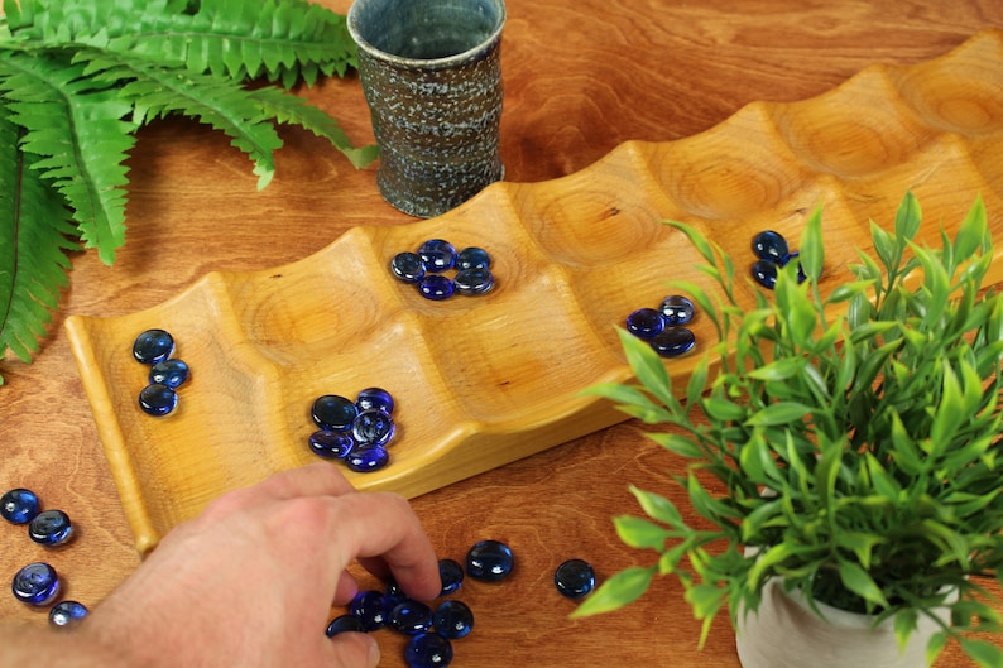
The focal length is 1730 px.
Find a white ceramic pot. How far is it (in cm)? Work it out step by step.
Position in the image: (822, 635)
Edge pixels: (739, 628), (924, 645)
Apparent span = √((924 - 739)² + (645 - 628)²) = 186 px
True span ≈ 6.6 cm
Distance from the camera = focal length × true span / apparent span = 1730 × 6.6 / 186 = 61.4 cm
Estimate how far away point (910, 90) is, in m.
0.90
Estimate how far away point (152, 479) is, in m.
0.73
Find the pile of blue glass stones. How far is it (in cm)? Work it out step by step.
Position in the image: (442, 263)
Edge pixels: (390, 265), (493, 274)
Apparent span = √((493 - 390)² + (274 - 265)²) = 103 px
True span ≈ 4.8 cm
Distance from the camera = focal length × true span / apparent span = 1730 × 4.8 / 103 = 80.6 cm
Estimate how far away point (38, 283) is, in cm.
80.3
